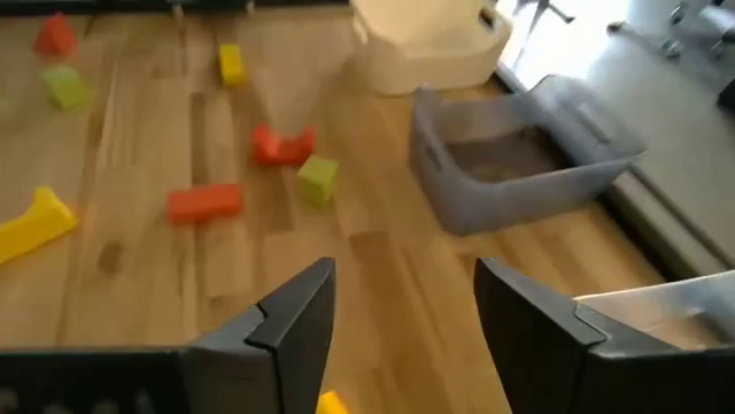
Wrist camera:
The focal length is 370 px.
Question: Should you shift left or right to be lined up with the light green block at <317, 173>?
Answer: My answer: left.

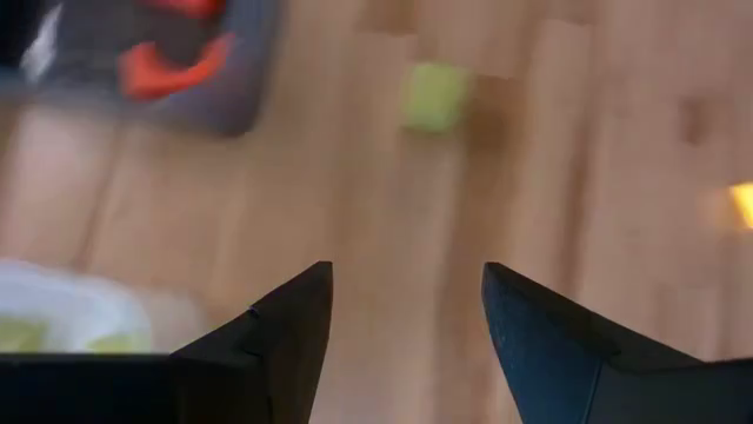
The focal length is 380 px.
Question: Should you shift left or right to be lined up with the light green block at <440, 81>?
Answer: My answer: right.

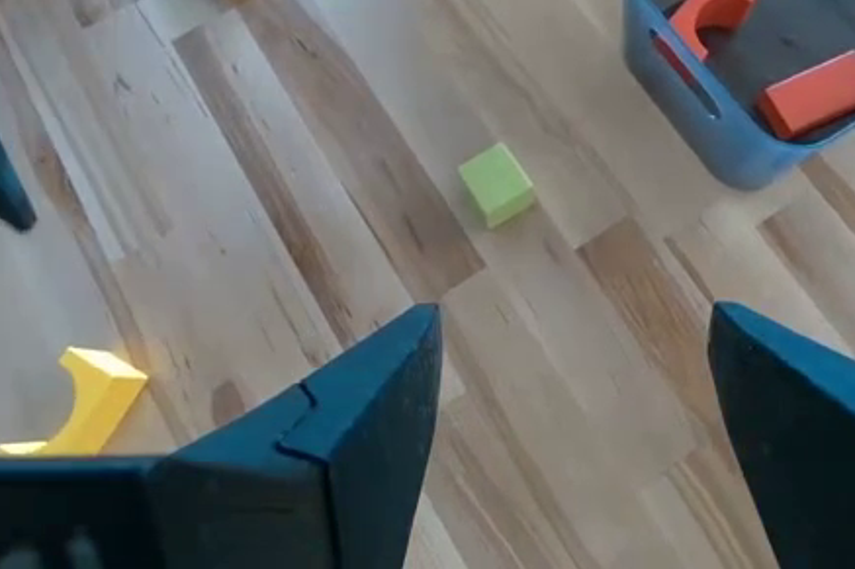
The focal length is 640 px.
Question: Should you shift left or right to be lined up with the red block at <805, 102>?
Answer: My answer: right.

